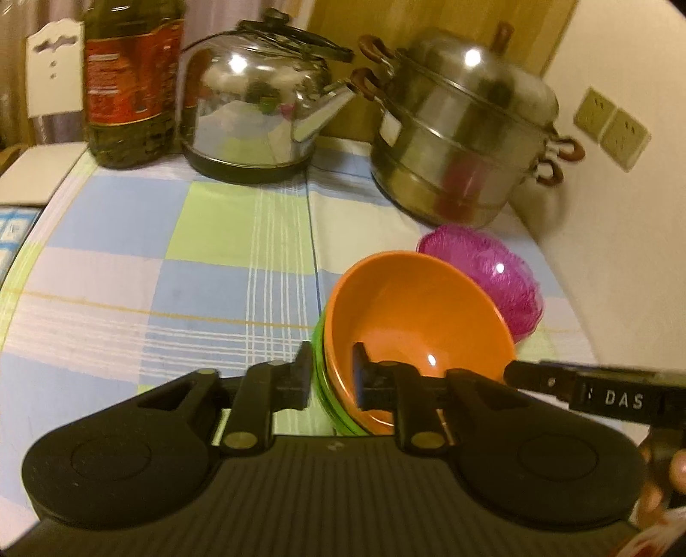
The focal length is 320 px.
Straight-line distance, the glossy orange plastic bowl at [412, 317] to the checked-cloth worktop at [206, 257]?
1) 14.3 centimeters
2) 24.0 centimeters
2) 24.0 centimeters
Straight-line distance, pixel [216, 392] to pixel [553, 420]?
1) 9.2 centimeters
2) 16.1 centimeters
1) 9.2 centimeters
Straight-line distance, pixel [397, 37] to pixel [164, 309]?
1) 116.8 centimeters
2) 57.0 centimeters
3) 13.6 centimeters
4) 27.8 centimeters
2) 57.0 centimeters
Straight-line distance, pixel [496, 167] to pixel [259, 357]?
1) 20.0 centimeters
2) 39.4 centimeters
2) 39.4 centimeters
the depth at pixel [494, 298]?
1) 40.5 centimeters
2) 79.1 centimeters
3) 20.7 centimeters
1) 40.5 centimeters
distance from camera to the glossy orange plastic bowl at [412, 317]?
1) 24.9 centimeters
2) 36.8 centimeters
1) 24.9 centimeters
